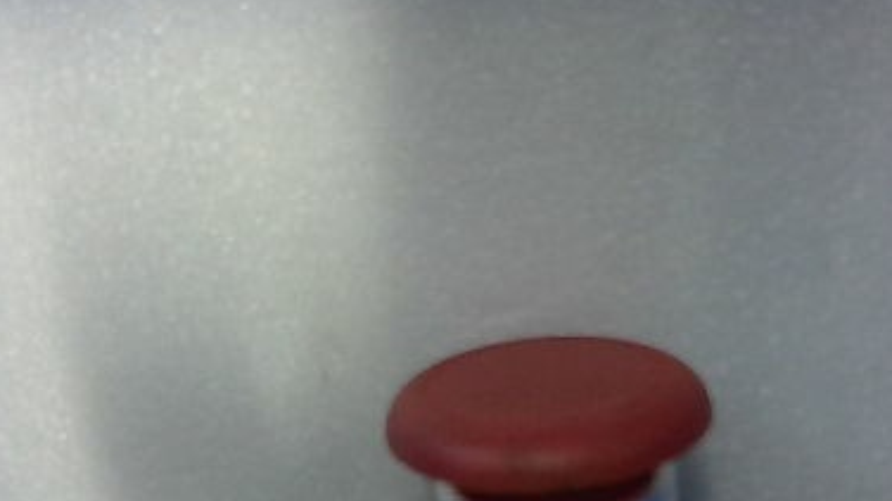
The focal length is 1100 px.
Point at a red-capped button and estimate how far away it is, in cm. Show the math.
Pixel: (551, 416)
Opposite edges: (390, 417), (710, 417)
Size in pixels = 710 - 390 = 320 px
Actual size ≈ 3.7 cm
Distance from the camera = focal length × actual size / size in pixels = 1100 × 3.7 / 320 = 12.7 cm
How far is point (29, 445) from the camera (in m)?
0.153
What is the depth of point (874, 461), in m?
0.153
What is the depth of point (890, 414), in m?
0.152
